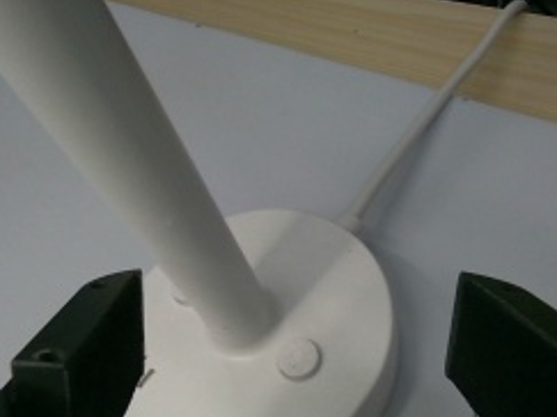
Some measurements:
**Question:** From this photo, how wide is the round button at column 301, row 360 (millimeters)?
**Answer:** 13 mm

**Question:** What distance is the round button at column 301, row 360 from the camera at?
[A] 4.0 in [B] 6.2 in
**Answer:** [B] 6.2 in

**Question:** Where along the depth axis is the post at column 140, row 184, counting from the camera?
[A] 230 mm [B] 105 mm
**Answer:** [B] 105 mm

